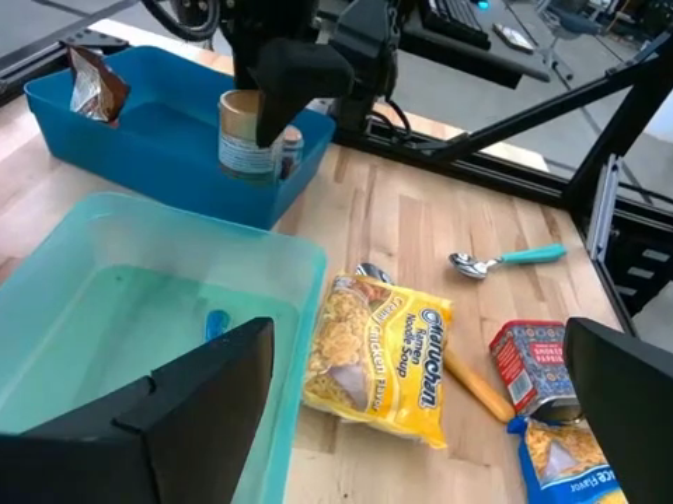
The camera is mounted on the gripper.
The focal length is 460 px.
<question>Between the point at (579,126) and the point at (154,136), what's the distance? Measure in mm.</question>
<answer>Around 3458 mm</answer>
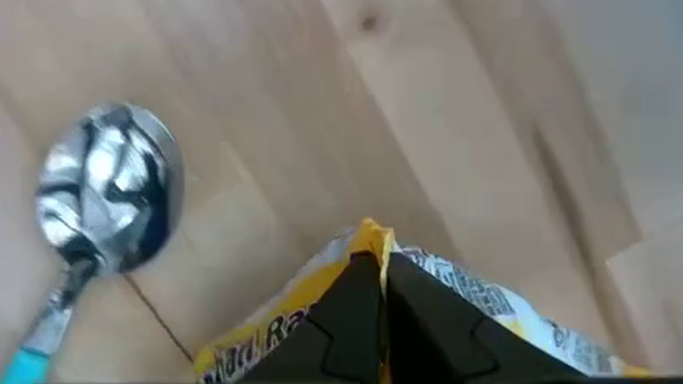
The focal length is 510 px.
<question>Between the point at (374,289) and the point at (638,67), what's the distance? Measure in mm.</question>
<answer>Around 127 mm</answer>
